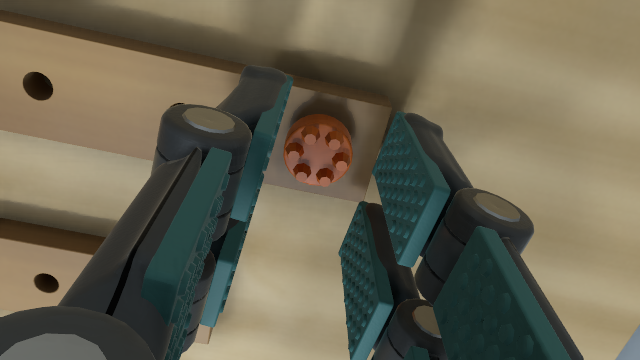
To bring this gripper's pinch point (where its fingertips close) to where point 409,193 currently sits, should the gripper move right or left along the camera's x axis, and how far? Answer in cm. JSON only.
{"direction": "right", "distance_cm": 2.1}

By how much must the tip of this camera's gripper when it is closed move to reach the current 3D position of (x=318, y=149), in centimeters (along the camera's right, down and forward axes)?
(0.0, -1.5, 2.4)

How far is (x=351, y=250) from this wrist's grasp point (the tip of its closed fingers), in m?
0.021

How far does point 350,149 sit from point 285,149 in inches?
0.80

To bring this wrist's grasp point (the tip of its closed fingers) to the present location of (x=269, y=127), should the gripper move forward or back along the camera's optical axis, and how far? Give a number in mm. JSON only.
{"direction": "back", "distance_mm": 34}

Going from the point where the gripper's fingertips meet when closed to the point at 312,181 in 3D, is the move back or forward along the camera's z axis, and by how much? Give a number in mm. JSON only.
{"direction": "forward", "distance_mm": 29}

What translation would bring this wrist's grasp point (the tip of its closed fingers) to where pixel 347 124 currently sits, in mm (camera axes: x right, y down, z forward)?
(10, -23, 29)

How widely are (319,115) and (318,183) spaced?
0.022 metres

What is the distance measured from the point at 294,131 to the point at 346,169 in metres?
0.021

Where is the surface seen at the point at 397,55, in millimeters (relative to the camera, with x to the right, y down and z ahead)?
(25, -41, 159)

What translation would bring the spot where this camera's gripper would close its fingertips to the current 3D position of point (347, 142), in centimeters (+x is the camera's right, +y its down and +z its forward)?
(0.9, -1.7, 2.3)

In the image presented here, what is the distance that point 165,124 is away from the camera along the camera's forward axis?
0.267 feet

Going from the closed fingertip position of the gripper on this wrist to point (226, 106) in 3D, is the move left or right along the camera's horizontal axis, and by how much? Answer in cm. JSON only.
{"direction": "left", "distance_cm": 1.8}

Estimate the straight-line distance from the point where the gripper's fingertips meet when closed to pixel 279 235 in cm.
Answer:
6.7

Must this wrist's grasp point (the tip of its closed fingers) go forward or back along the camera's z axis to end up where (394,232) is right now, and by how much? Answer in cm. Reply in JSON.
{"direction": "back", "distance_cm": 1.8}

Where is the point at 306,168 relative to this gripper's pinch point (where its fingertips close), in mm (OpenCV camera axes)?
(-4, -9, 25)

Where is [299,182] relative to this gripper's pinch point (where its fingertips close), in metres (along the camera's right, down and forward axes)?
(-0.006, -0.005, 0.039)

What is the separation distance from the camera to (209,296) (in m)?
0.108

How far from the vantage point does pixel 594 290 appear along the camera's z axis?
0.203 meters

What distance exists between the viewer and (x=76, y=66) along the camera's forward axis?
15.0cm
